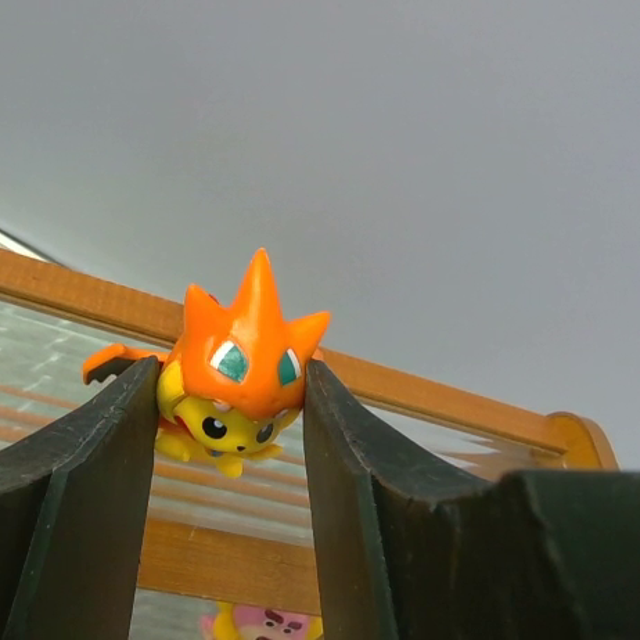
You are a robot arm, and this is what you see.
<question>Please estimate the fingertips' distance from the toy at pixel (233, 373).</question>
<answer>around 0.018 metres</answer>
